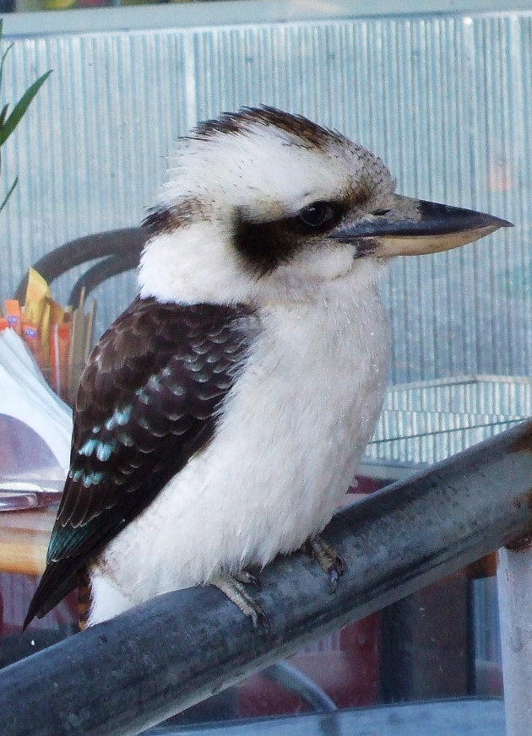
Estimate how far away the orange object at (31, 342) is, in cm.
225.9
